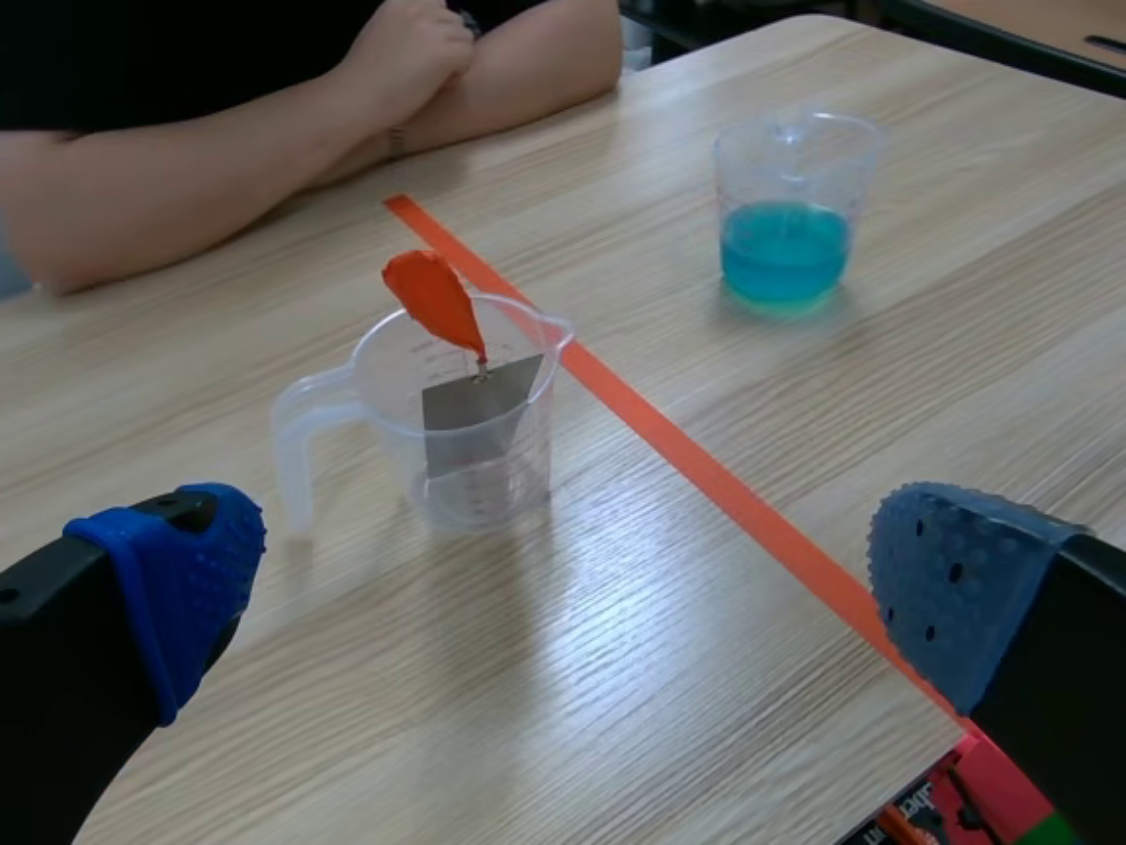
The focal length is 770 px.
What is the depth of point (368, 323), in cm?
50.7
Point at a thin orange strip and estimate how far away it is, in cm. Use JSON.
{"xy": [810, 566], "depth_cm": 35.0}
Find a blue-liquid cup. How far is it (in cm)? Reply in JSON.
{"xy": [794, 180], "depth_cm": 41.6}
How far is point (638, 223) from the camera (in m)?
0.559
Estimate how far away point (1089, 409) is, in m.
0.397
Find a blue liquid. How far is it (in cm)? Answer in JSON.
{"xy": [784, 249], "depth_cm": 44.5}
